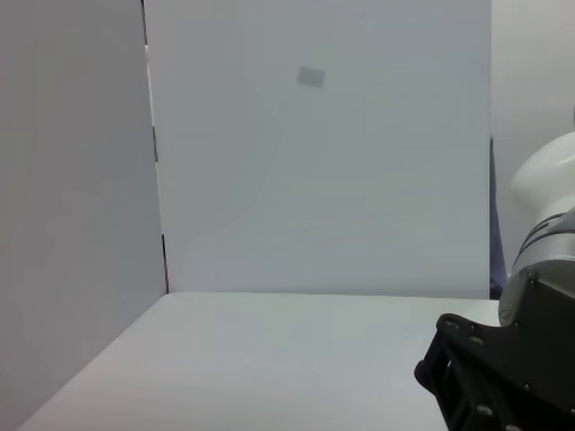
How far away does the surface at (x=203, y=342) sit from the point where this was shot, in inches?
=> 31.1 inches
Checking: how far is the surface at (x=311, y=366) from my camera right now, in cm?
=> 72.1 centimetres
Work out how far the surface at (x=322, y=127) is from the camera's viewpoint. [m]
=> 0.875 metres
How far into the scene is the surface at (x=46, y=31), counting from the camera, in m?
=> 0.670 metres
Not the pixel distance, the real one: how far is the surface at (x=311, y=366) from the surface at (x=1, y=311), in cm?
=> 29.3 centimetres
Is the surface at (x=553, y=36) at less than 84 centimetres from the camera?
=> no
